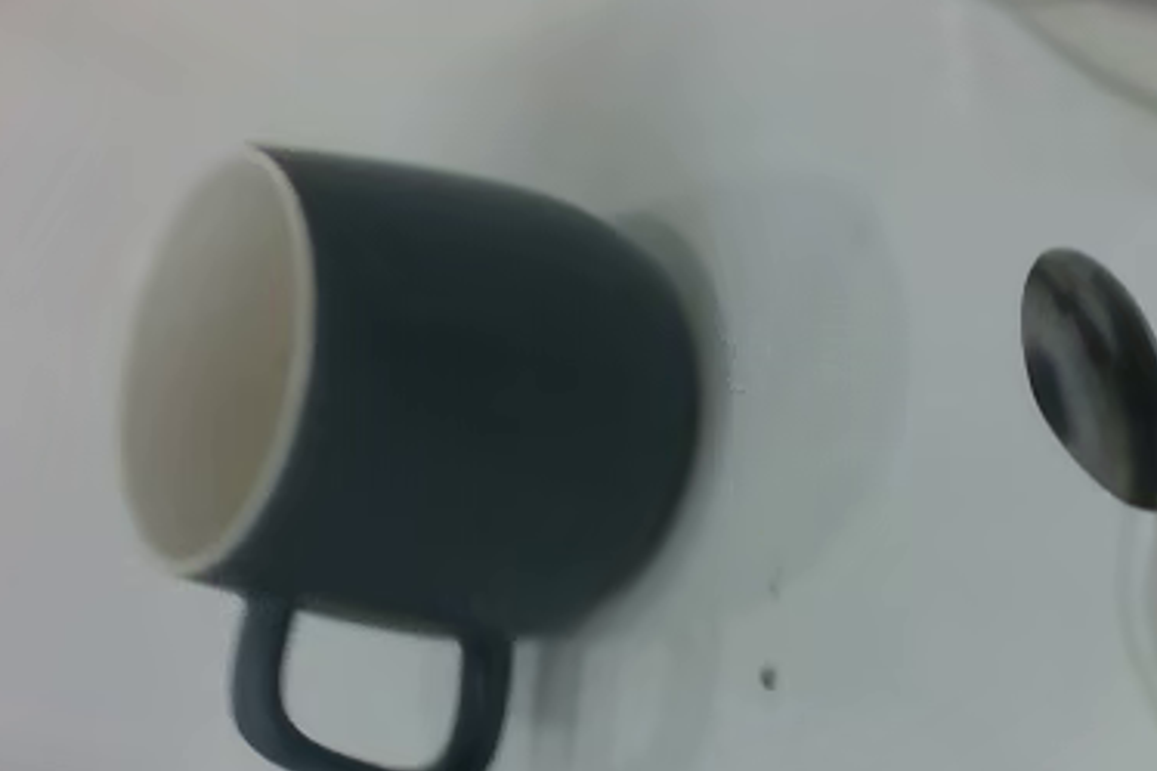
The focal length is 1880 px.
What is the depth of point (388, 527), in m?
0.335
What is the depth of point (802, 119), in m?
0.360
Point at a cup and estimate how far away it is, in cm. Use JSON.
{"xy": [416, 385], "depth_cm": 32.6}
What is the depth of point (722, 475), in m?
0.367
